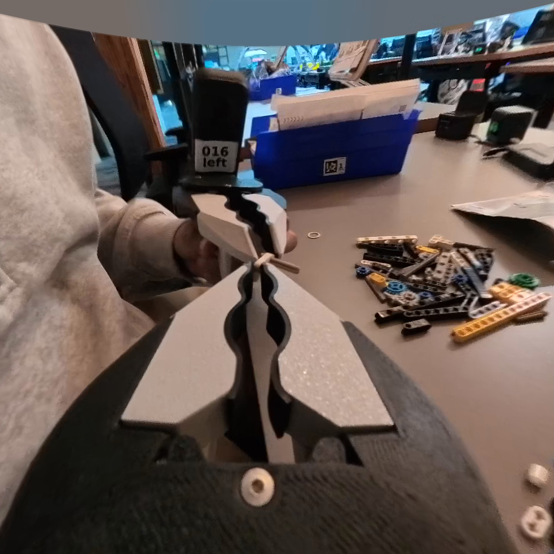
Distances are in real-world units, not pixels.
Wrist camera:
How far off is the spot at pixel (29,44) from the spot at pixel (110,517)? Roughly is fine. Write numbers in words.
twenty-eight centimetres

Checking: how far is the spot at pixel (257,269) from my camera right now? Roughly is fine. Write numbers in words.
fourteen centimetres

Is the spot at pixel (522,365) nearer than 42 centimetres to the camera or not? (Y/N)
Y

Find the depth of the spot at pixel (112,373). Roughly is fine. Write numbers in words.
seven centimetres

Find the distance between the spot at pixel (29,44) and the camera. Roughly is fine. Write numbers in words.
nineteen centimetres

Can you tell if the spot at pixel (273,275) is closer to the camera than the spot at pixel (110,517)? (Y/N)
N

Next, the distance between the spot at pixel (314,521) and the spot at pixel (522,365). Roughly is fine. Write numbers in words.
twenty-four centimetres

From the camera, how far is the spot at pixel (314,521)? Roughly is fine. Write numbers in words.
four centimetres

